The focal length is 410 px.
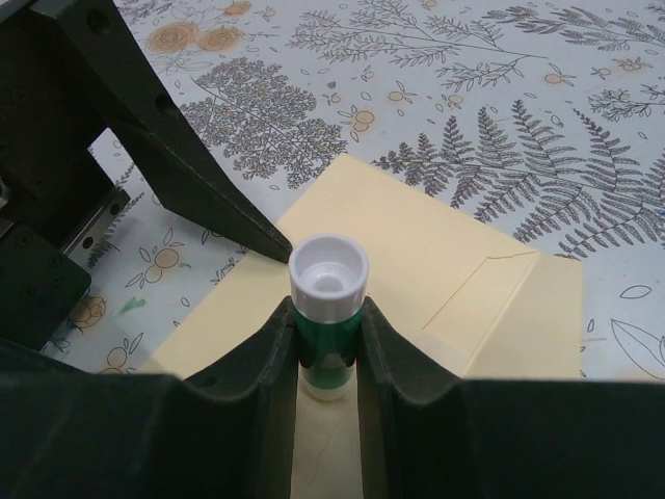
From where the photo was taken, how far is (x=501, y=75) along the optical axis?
0.236 m

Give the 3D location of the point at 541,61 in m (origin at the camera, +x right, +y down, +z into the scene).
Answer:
(0.123, -0.113, 0.237)

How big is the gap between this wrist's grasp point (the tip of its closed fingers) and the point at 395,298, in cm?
3.9

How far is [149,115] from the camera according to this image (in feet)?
0.475

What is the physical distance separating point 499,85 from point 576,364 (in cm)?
15.9

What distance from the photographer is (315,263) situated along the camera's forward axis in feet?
0.337

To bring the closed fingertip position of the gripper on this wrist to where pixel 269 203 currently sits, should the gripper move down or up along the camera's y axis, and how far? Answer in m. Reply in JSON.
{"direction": "up", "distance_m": 0.045}

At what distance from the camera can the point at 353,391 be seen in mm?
159

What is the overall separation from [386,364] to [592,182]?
0.535 feet

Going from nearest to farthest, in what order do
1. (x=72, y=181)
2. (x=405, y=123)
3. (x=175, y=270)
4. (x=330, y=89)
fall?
(x=72, y=181), (x=175, y=270), (x=405, y=123), (x=330, y=89)

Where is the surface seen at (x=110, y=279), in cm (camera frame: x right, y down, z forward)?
(-11.1, 1.2, 20.2)

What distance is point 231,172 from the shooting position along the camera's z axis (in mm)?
227

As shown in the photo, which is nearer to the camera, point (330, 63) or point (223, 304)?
point (223, 304)

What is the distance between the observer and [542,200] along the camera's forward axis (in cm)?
19.1

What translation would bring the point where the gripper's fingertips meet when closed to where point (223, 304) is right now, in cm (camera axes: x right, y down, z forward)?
(-4.8, 0.4, 3.7)

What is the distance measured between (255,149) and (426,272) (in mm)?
122

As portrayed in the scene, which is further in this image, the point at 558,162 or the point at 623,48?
the point at 623,48

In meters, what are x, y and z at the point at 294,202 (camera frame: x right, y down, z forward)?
(-0.020, -0.027, 0.210)

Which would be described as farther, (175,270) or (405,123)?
(405,123)

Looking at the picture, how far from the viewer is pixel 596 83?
0.223 m

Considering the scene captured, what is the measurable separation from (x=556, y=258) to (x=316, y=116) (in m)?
0.149

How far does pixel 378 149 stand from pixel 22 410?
20.7cm

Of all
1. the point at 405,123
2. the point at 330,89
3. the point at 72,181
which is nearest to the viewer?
the point at 72,181

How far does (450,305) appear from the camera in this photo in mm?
171

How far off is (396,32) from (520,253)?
0.582ft

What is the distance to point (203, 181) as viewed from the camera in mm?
160

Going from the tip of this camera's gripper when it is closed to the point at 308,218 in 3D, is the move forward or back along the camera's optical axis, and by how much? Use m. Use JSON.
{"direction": "forward", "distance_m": 0.054}
